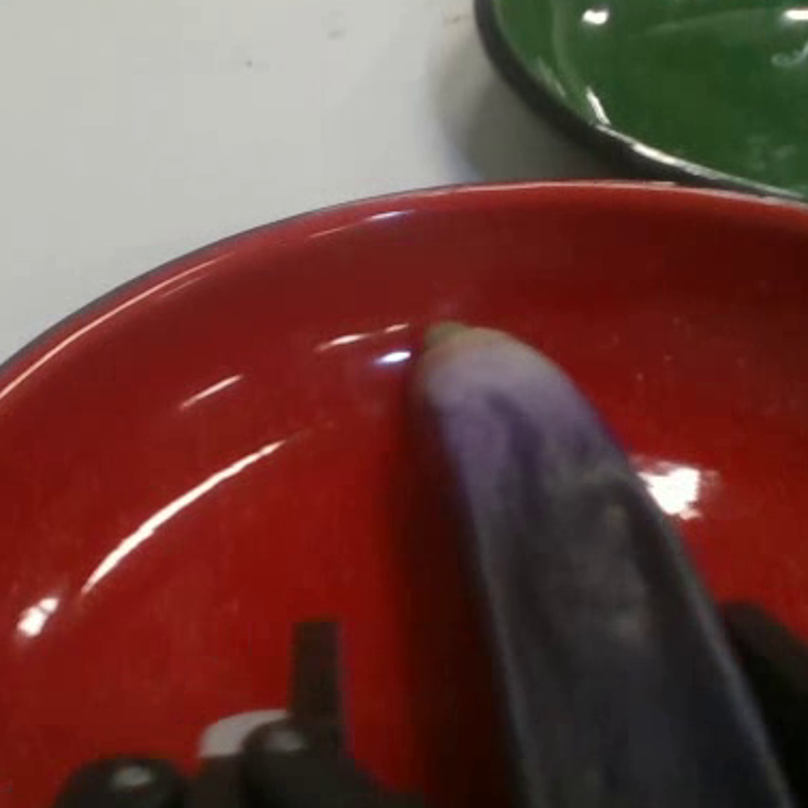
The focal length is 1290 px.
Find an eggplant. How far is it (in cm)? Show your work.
Pixel: (644, 766)
Opposite edges: (486, 629), (701, 580)
Size in pixels = √((701 - 486)² + (629 - 580)²) = 221 px
Real size ≈ 3.2 cm
Depth = focal length × real size / size in pixels = 1290 × 3.2 / 221 = 18.7 cm
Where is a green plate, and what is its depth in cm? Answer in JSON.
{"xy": [796, 67], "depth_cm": 35.8}
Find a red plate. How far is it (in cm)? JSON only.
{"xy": [80, 580], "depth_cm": 23.8}
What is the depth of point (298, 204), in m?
0.337
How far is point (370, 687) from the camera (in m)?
0.226
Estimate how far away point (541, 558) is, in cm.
20.6
